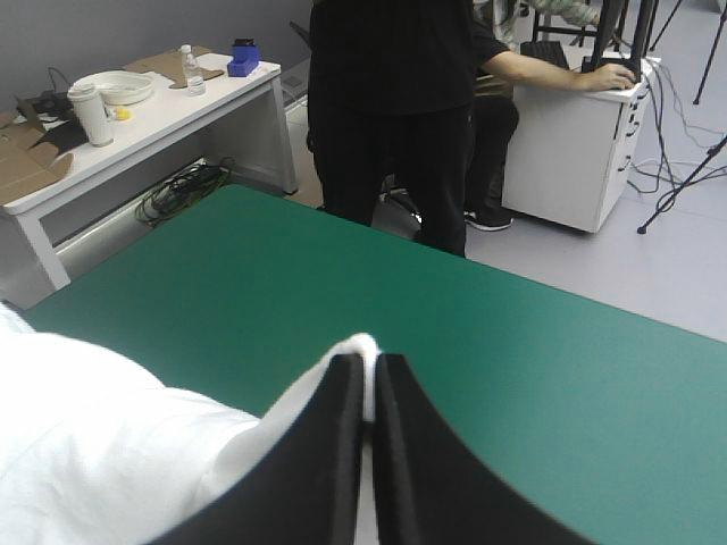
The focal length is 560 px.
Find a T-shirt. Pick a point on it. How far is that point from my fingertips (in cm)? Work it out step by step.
Where the fingertips would meet: at (369, 393), depth ~ 12.2 cm
T-shirt: at (394, 57), depth ~ 124.1 cm
Forward = object depth - fingertip depth = 124.1 - 12.2 = 111.9 cm
Right of the fingertips ~ 6.9 cm
Down from the fingertips ~ -44.8 cm
Total distance = sqrt(forward**2 + right**2 + down**2) = sqrt(111.9**2 + 6.9**2 + (-44.8)**2) = 120.7 cm
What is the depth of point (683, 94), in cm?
308.0
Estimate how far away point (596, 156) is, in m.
2.013
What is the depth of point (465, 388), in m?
0.708
